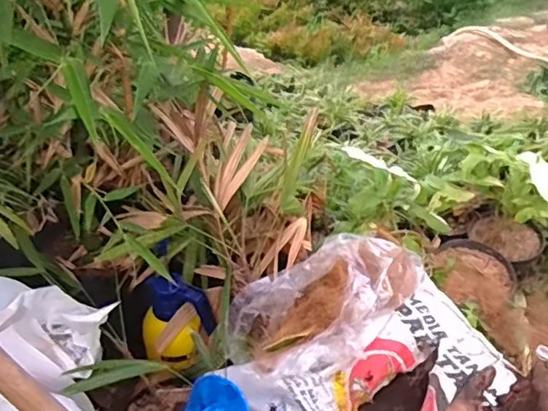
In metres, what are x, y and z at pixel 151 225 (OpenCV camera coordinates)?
(-0.219, 0.036, 1.008)

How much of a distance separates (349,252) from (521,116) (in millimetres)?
1075

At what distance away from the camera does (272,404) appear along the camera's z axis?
90.2 centimetres

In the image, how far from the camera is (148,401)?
3.300 ft

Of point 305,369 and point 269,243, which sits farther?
point 269,243

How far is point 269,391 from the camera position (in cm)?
91.0

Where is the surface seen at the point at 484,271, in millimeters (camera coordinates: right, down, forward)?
(474, 149, 1265)

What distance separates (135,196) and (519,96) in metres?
1.808

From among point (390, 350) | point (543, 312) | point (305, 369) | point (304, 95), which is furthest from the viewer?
point (304, 95)

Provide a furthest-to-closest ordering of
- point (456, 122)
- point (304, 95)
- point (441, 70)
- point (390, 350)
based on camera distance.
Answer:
point (441, 70) > point (304, 95) > point (456, 122) > point (390, 350)

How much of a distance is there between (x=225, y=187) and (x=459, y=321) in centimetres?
52.9

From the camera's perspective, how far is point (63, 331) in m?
0.952

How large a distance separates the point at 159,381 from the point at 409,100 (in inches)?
57.47

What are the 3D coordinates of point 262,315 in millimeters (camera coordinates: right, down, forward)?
(-20, 192, 977)

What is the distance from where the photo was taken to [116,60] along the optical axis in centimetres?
97.1

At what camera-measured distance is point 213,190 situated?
1.025m

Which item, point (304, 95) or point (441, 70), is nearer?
point (304, 95)

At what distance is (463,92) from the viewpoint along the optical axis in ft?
8.424

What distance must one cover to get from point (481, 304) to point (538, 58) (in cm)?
182.9

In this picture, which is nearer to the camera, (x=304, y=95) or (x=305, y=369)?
(x=305, y=369)

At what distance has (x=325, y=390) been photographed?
91.0 centimetres

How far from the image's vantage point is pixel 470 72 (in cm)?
272.3

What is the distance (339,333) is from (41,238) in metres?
0.826
